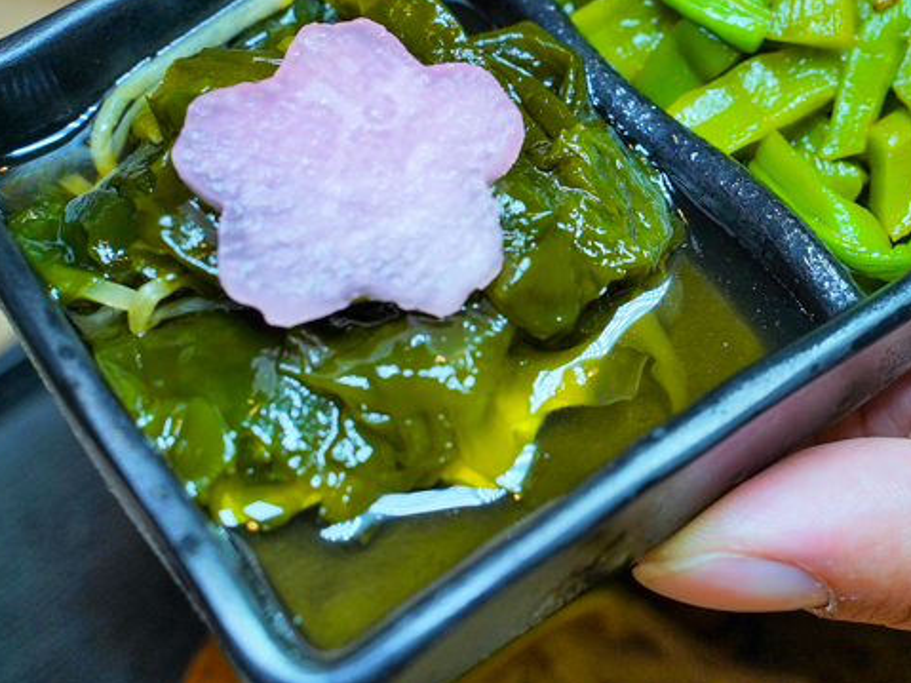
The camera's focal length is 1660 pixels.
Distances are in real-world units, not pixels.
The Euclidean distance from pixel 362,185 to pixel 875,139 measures 7.3 cm.
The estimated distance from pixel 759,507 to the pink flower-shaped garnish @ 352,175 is 5.9 cm.
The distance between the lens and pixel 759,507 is 19.0 cm.
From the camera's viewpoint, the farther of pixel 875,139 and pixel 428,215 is pixel 875,139.
